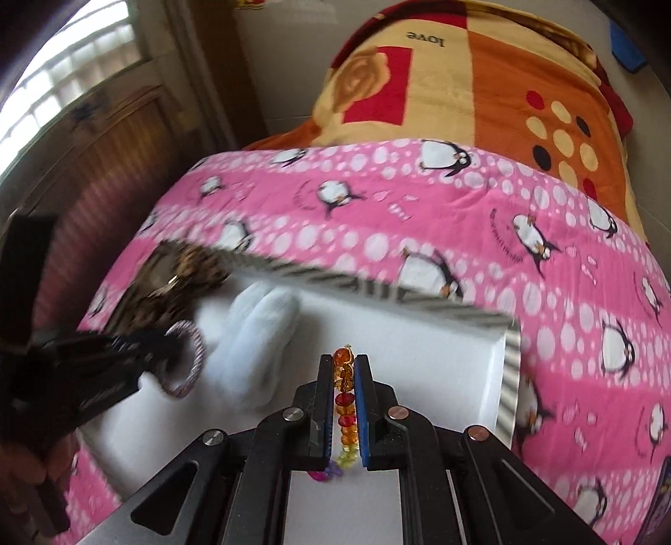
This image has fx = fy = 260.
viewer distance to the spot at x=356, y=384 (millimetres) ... 102
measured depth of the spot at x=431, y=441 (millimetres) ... 63
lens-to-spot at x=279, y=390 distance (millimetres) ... 165
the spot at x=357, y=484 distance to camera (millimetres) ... 127
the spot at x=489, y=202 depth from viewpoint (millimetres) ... 193
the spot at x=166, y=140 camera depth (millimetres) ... 380
